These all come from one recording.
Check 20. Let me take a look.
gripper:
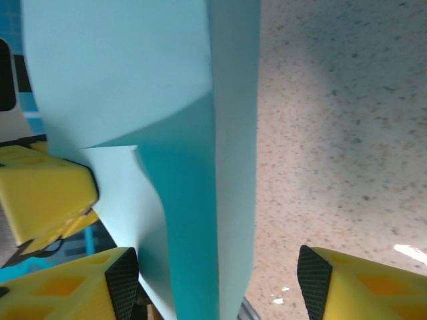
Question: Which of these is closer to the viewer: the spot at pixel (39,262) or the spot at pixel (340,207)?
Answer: spot at pixel (340,207)

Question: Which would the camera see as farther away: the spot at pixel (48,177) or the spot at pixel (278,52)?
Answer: spot at pixel (278,52)

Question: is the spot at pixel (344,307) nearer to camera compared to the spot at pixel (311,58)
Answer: Yes.

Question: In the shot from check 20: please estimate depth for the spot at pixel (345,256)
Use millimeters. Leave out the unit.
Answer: 79

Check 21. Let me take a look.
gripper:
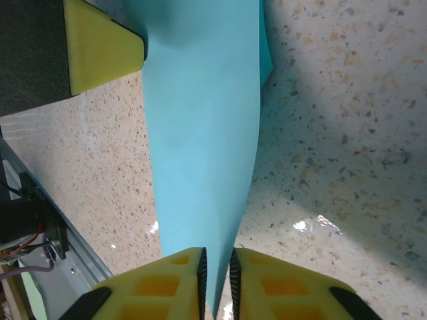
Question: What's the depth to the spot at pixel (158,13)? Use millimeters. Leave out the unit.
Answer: 142

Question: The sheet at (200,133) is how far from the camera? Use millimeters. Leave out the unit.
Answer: 141

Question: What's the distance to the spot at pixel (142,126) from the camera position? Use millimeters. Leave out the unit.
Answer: 181

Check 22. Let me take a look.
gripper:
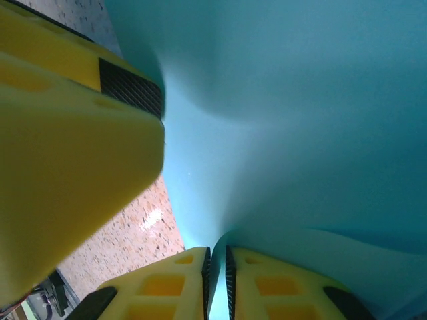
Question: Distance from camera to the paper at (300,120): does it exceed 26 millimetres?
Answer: Yes.

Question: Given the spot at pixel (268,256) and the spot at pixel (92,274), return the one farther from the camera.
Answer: spot at pixel (92,274)

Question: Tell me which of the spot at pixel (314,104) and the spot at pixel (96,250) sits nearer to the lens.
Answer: spot at pixel (314,104)

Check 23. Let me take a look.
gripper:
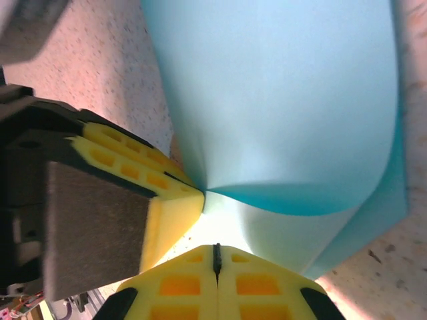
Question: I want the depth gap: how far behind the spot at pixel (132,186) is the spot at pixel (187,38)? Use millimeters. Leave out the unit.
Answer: 25

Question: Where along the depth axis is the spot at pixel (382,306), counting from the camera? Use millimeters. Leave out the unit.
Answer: 78

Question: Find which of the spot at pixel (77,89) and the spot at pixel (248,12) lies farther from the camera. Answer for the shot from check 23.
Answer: spot at pixel (77,89)

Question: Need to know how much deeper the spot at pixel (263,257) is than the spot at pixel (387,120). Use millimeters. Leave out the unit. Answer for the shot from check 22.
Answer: 28

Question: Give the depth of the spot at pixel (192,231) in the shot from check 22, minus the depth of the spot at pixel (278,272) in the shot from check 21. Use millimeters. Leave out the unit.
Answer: 35

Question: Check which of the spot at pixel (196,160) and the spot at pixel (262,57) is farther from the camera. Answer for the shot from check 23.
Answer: spot at pixel (196,160)

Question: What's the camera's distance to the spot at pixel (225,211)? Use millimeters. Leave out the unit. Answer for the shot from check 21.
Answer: 140

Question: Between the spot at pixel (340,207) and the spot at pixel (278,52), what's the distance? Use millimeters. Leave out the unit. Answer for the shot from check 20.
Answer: 147

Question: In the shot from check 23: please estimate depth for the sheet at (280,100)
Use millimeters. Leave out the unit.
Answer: 88

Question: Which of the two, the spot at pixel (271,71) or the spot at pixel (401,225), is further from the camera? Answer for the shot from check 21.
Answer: spot at pixel (271,71)

